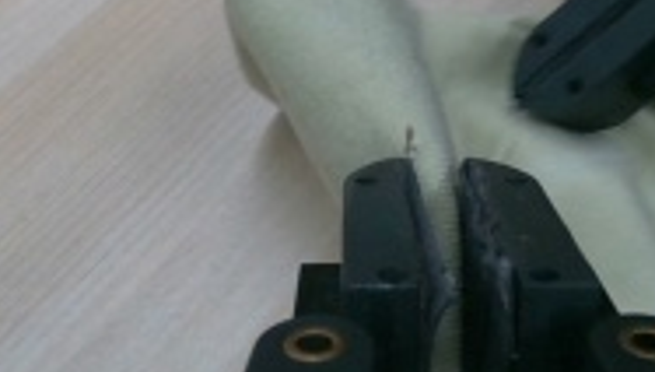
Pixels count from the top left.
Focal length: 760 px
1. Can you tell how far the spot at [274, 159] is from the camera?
168 mm.
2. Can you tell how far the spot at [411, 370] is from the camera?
71 mm.
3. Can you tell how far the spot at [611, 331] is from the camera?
66 mm.
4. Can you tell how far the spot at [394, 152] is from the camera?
98 mm.
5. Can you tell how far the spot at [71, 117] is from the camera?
172 mm.
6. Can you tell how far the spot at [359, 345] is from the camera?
66 mm.
